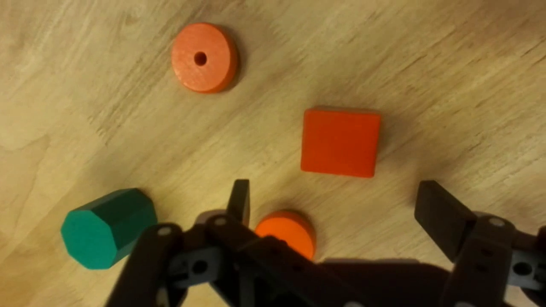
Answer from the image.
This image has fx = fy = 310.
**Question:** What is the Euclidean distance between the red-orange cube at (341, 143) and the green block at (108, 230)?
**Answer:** 13.5 cm

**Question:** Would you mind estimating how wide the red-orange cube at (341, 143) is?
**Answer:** 3.2 cm

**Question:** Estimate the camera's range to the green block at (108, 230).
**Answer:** 17.4 cm

